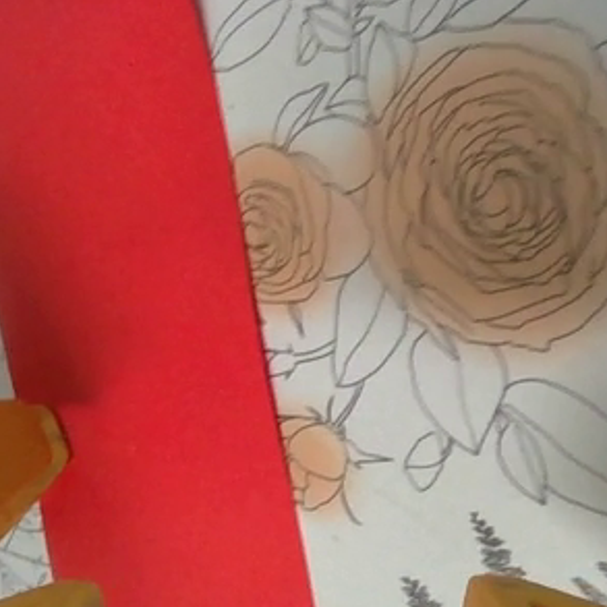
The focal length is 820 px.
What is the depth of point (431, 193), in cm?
10.9
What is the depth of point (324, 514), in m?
0.138
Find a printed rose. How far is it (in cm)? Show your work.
Pixel: (510, 197)
Edges: (439, 60), (577, 327)
Size in pixels = sqrt((577 - 439)**2 + (327 - 60)**2) = 301 px
True size ~ 3.8 cm
Distance from the camera = focal length * true size / size in pixels = 820 * 3.8 / 301 = 10.4 cm
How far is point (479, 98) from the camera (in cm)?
10.1
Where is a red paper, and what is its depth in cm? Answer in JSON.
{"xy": [67, 52], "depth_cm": 15.6}
